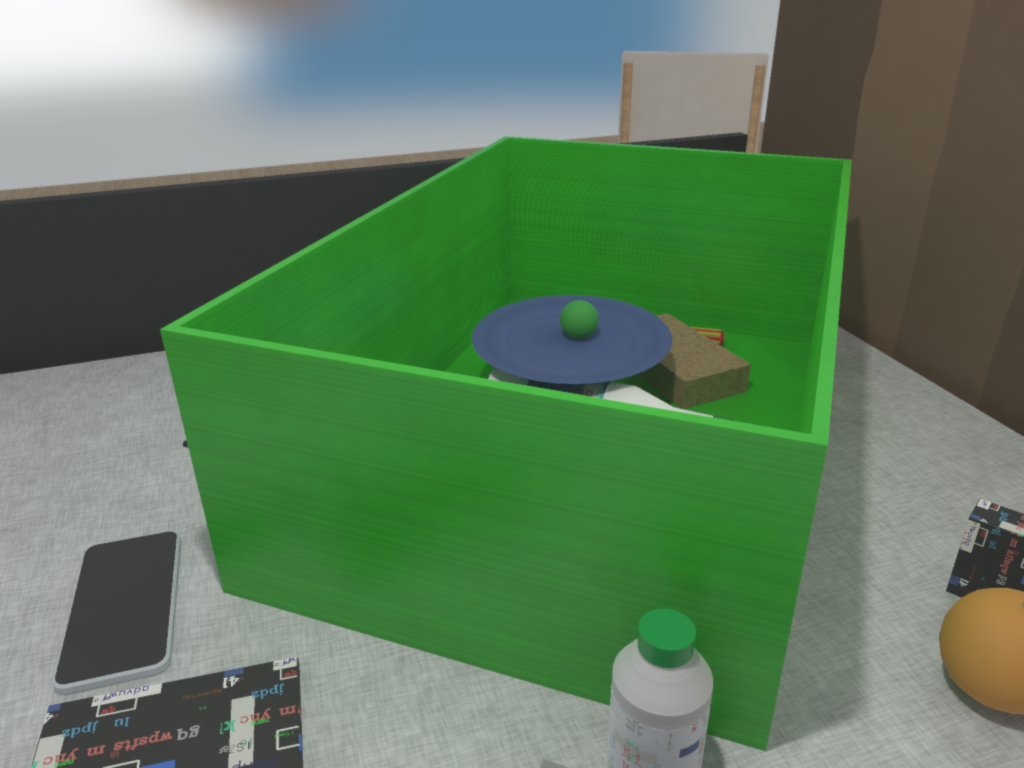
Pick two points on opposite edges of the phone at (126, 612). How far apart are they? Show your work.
Physical size ≈ 7.9 cm
Opposite edges: (70, 608), (174, 617)
Apparent size = √((174 - 70)² + (617 - 608)²) = 104 px
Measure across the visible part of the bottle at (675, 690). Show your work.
Physical size ≈ 5.3 cm
Opposite edges: (611, 686), (711, 693)
Apparent size = √((711 - 611)² + (693 - 686)²) = 100 px
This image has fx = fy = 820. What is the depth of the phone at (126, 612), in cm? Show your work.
Distance from the camera = focal length × physical size / apparent size = 820 × 7.9 / 104 = 62.3 cm
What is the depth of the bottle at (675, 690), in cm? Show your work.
Distance from the camera = focal length × physical size / apparent size = 820 × 5.3 / 100 = 43.5 cm
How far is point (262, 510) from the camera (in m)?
0.565
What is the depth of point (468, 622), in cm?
54.1
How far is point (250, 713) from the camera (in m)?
0.516
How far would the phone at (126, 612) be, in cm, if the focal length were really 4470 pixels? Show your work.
Distance from the camera = focal length × physical size / apparent size = 4470 × 7.9 / 104 = 339.5 cm
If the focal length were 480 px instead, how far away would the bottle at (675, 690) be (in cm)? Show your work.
Distance from the camera = focal length × physical size / apparent size = 480 × 5.3 / 100 = 25.4 cm
